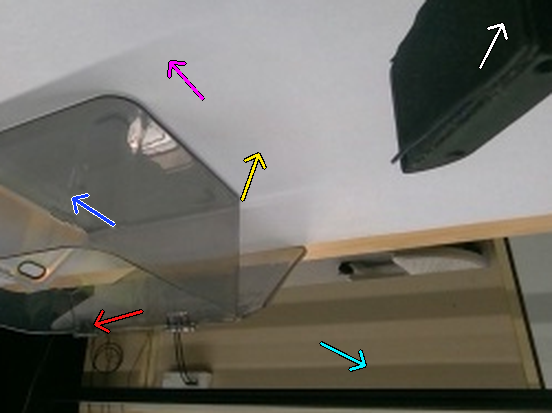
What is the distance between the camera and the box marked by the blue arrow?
Depth: 24.1 centimetres.
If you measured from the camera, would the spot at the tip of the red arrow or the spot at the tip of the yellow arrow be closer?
The spot at the tip of the yellow arrow sits closer.
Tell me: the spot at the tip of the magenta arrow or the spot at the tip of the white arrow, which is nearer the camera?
The spot at the tip of the white arrow, I think.
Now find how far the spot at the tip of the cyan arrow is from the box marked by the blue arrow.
It comes to 131.0 centimetres.
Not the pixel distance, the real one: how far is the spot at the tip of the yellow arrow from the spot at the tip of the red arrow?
My estimate is 22.2 centimetres.
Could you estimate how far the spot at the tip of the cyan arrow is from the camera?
About 141.8 centimetres.
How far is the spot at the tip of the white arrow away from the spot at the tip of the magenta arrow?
It's about 21.2 centimetres.
